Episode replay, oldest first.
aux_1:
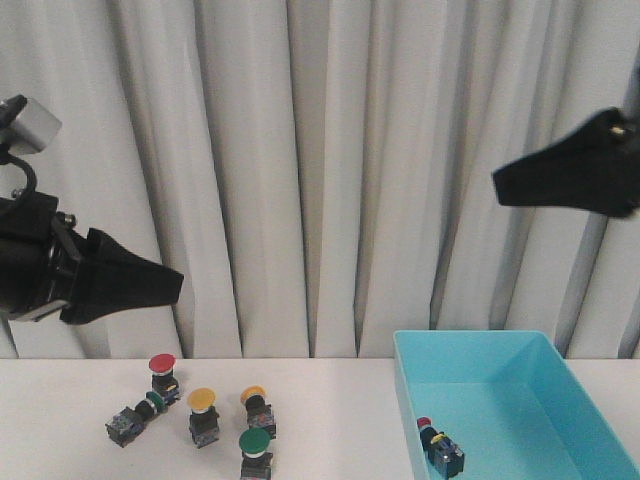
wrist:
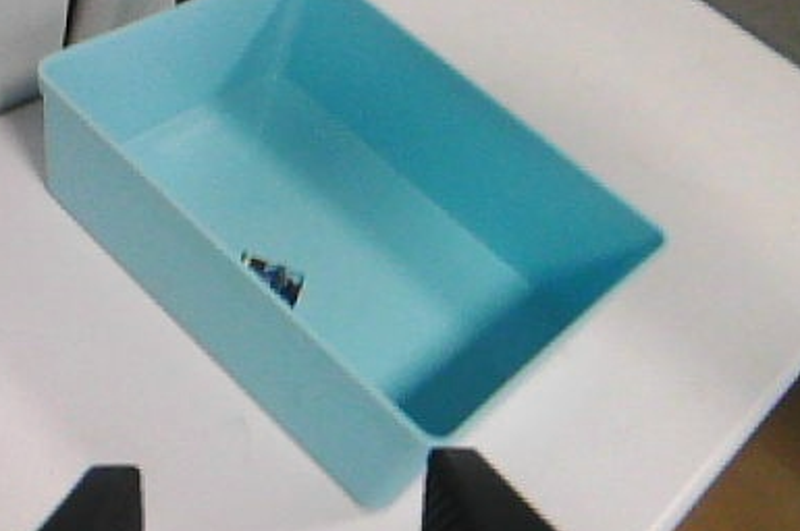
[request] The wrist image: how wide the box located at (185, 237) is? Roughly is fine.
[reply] 13 inches.
